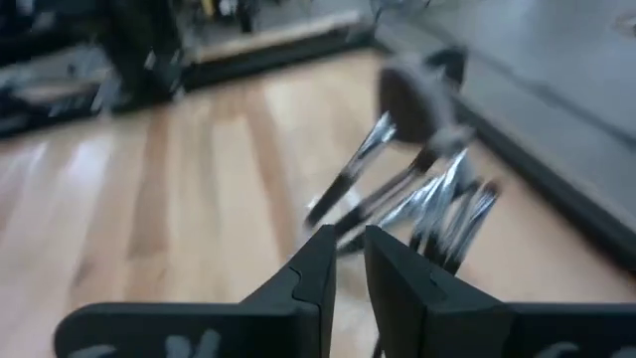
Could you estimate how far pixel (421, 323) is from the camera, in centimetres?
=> 6.1 cm
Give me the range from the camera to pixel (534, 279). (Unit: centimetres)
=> 22.6 cm
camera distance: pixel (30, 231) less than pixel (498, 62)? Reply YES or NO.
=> YES
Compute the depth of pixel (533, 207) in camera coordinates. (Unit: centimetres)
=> 27.0 cm
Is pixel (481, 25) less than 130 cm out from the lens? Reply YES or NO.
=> NO
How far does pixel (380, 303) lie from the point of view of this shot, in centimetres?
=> 8.5 cm
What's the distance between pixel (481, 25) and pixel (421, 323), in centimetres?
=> 306.1 cm
